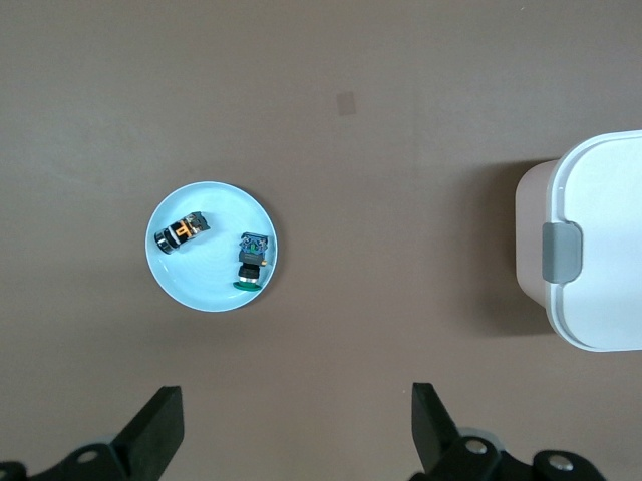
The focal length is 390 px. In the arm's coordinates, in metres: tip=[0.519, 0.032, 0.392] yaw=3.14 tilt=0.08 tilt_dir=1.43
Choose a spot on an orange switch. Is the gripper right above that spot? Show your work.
Orange switch: at (182, 232)
Where the gripper would land: (319, 242)
Error right in the image ≈ -0.184 m
Error up in the image ≈ 0.024 m
Image right, in the arm's axes = (cos(yaw), sin(yaw)) = (cos(3.14), sin(3.14)) = (-1.000, 0.002)
Image up, in the arm's axes = (-sin(yaw), cos(yaw)) = (-0.002, -1.000)
Move = error right * image right + error up * image up = -0.184 * (-1.000, 0.002) + 0.024 * (-0.002, -1.000) = (0.184, -0.024) m
Target = tip + move = (0.519, 0.032) + (0.184, -0.024) = (0.703, 0.008) m
Distance to move = sqrt(0.184^2 + (-0.024)^2) = 0.186 m
Lined up (within 0.02 m)? 0.186 >= 0.02, so no
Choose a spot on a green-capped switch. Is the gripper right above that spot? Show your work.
Green-capped switch: at (250, 263)
Where the gripper would land: (319, 242)
Error right in the image ≈ -0.095 m
Error up in the image ≈ -0.021 m
Image right, in the arm's axes = (cos(yaw), sin(yaw)) = (cos(3.14), sin(3.14)) = (-1.000, 0.002)
Image up, in the arm's axes = (-sin(yaw), cos(yaw)) = (-0.002, -1.000)
Move = error right * image right + error up * image up = -0.095 * (-1.000, 0.002) + (-0.021) * (-0.002, -1.000) = (0.095, 0.021) m
Target = tip + move = (0.519, 0.032) + (0.095, 0.021) = (0.614, 0.053) m
Distance to move = sqrt(0.095^2 + 0.021^2) = 0.097 m
Lined up (within 0.02 m)? 0.097 >= 0.02, so no
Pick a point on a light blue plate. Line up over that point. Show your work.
Light blue plate: at (212, 204)
Where the gripper would land: (319, 242)
Error right in the image ≈ -0.151 m
Error up in the image ≈ 0.058 m
Image right, in the arm's axes = (cos(yaw), sin(yaw)) = (cos(3.14), sin(3.14)) = (-1.000, 0.002)
Image up, in the arm's axes = (-sin(yaw), cos(yaw)) = (-0.002, -1.000)
Move = error right * image right + error up * image up = -0.151 * (-1.000, 0.002) + 0.058 * (-0.002, -1.000) = (0.151, -0.058) m
Target = tip + move = (0.519, 0.032) + (0.151, -0.058) = (0.670, -0.026) m
Distance to move = sqrt(0.151^2 + (-0.058)^2) = 0.162 m
Already lined up (within 0.02 m)? 0.162 >= 0.02, so no
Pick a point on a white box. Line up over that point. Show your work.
White box: at (602, 261)
Where the gripper would land: (319, 242)
Error right in the image ≈ 0.303 m
Error up in the image ≈ -0.003 m
Image right, in the arm's axes = (cos(yaw), sin(yaw)) = (cos(3.14), sin(3.14)) = (-1.000, 0.002)
Image up, in the arm's axes = (-sin(yaw), cos(yaw)) = (-0.002, -1.000)
Move = error right * image right + error up * image up = 0.303 * (-1.000, 0.002) + (-0.003) * (-0.002, -1.000) = (-0.303, 0.004) m
Target = tip + move = (0.519, 0.032) + (-0.303, 0.004) = (0.216, 0.036) m
Distance to move = sqrt((-0.303)^2 + 0.004^2) = 0.303 m
Already lined up (within 0.02 m)? 0.303 >= 0.02, so no
